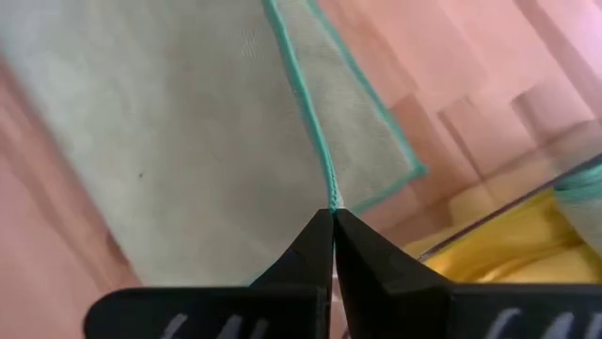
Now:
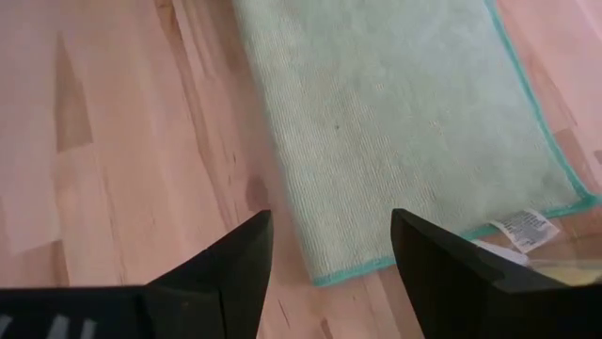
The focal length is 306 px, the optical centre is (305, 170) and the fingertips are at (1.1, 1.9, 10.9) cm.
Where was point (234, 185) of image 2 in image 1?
[93, 243]
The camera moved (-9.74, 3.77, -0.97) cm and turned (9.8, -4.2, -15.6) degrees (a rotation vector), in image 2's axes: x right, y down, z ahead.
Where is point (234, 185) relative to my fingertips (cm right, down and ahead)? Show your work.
In image 1: (93, 243)
Lens distortion: small
With the camera's turn undone = (93, 243) rotated by (-9.8, 4.2, 15.6) degrees = (99, 238)
Disparity in x = 99 - 234 = -135 px
Pixels from centre = 99 - 305 = -206 px
Depth = (focal length * move right - pixels from centre * move ahead) / disparity = (306 * (-9.74) - (-206) * (-0.97)) / (-135) = (-2980.44 - 199.82) / (-135) = -3180.26 / (-135) = 23.6 cm
Right of the camera = (x - centre x) * depth / focal length = (234 - 305) * 23.6 / 306 = -5.5 cm
Down from the camera = (y - centre y) * depth / focal length = (185 - 170) * 23.6 / 306 = 1.2 cm
From the fingertips = (right, down, depth) - fingertips = (-5.5, 1.2, 23.6) - (1.1, 1.9, 10.9) = (-6.6, -0.7, 12.7) cm
Would closing now pinch that exact spot? no
